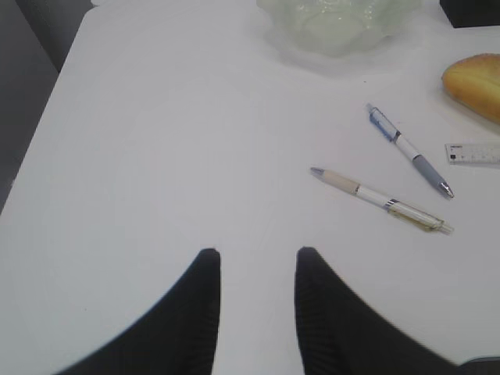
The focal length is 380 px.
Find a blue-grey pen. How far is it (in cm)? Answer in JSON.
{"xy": [379, 120], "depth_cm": 45.5}
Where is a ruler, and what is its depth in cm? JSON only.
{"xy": [461, 154], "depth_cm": 42.8}
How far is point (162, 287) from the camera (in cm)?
36.4
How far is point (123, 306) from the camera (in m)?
0.357
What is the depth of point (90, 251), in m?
0.393
